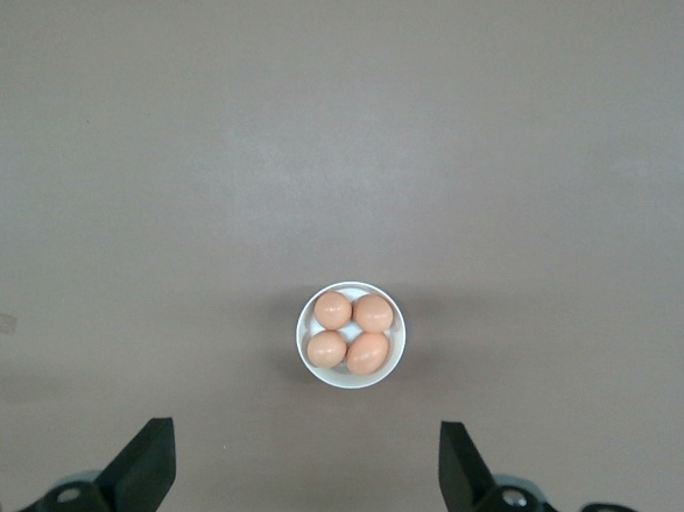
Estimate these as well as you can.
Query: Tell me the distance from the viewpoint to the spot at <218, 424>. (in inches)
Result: 21.4 inches.
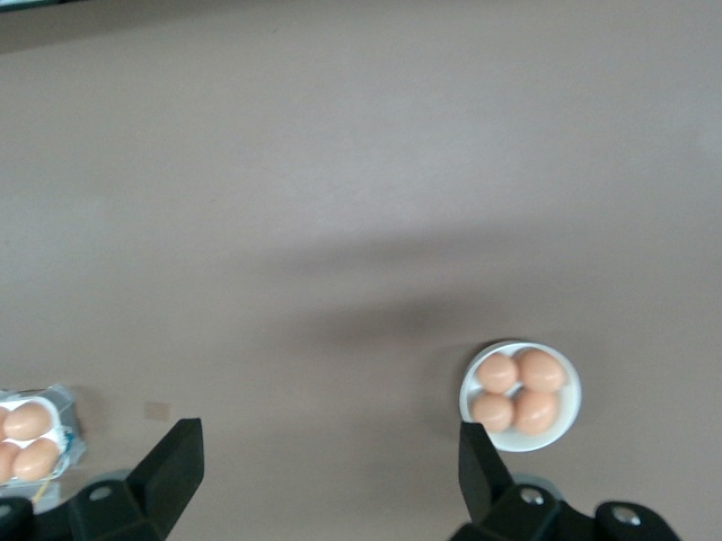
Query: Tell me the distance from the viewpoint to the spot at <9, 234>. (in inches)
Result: 19.6 inches.
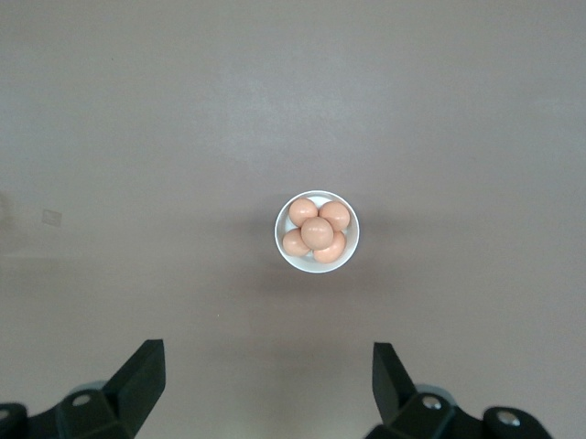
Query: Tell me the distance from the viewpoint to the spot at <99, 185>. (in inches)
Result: 21.4 inches.
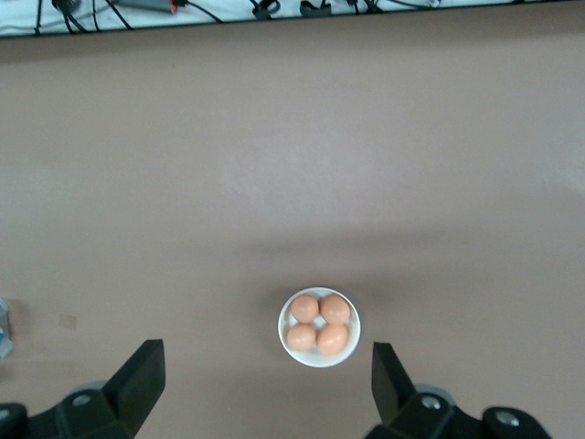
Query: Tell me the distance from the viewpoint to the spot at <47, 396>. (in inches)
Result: 23.3 inches.
